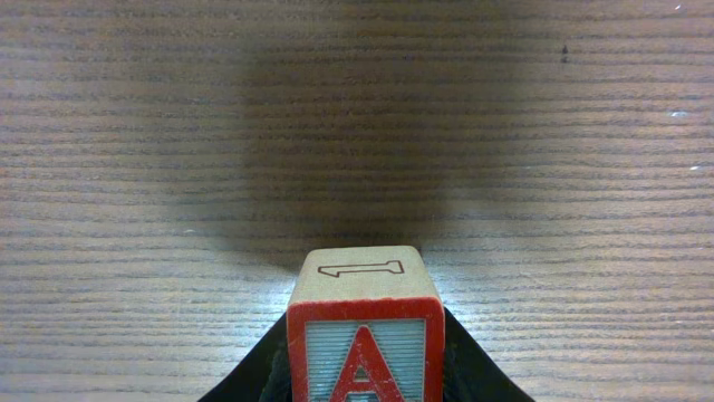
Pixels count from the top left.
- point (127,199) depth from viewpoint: 10 centimetres
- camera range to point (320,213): 11 centimetres
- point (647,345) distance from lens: 12 centimetres
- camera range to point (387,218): 11 centimetres
